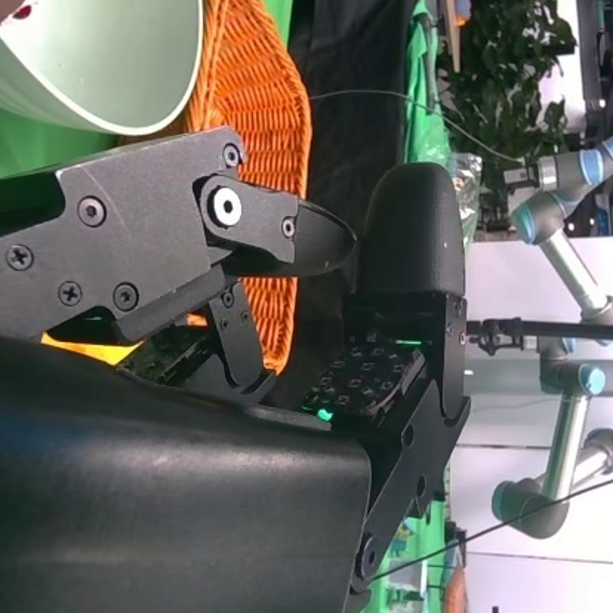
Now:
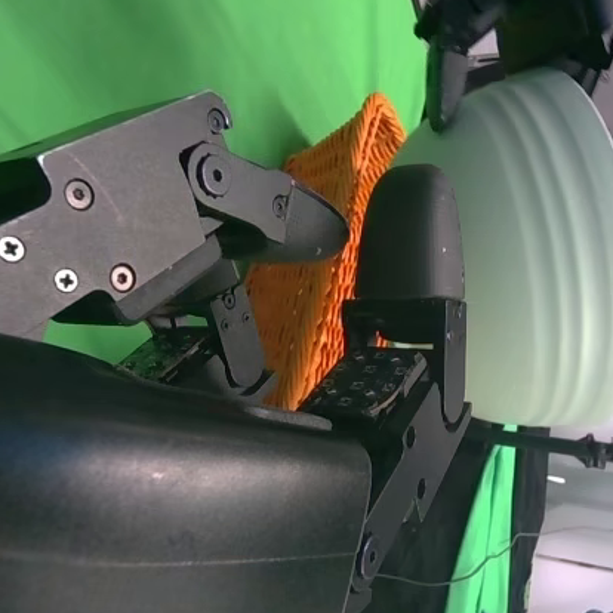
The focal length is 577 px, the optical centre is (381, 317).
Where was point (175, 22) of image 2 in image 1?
out of view
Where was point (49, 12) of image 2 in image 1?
out of view
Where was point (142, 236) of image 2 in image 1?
moved
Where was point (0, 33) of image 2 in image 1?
out of view
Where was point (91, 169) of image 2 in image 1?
moved
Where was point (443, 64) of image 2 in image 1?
out of view
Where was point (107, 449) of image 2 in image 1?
on the gripper
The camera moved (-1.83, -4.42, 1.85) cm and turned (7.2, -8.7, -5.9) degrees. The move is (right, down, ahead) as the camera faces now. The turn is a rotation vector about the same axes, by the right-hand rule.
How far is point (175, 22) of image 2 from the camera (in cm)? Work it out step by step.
Same point in image 1: out of view, so can't triangulate
Depth ~ 34.6 cm
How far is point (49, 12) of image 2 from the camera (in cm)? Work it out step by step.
Same point in image 1: out of view, so can't triangulate
Depth ~ 26.7 cm
